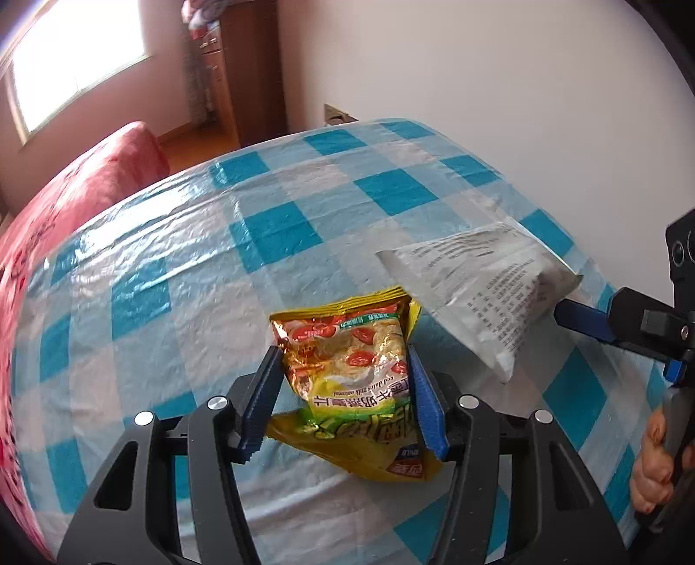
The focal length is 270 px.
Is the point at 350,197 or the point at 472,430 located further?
the point at 350,197

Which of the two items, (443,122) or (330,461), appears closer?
(330,461)

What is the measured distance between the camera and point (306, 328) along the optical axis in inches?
4.49

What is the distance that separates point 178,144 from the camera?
5.294 ft

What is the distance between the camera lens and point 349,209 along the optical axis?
0.665 feet

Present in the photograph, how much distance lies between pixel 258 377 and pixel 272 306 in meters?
0.067

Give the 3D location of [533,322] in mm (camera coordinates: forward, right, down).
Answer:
(147, 130, 26)

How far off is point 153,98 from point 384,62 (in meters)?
2.106

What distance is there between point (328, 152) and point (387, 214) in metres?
0.114

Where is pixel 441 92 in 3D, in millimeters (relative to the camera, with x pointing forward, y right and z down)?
(490, 238, -462)

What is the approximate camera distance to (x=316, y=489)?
0.095 meters

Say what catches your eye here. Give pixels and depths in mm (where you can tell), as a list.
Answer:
- yellow snack packet [348,365]: 103 mm
- red sofa [78,200]
- table [174,270]: 165 mm
- white pouch [482,287]: 115 mm

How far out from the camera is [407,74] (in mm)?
535

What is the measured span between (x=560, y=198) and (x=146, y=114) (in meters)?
2.689

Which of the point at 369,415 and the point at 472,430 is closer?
the point at 472,430

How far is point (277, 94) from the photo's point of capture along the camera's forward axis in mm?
1178

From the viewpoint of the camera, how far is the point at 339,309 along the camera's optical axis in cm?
12.0

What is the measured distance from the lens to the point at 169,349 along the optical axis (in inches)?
5.15
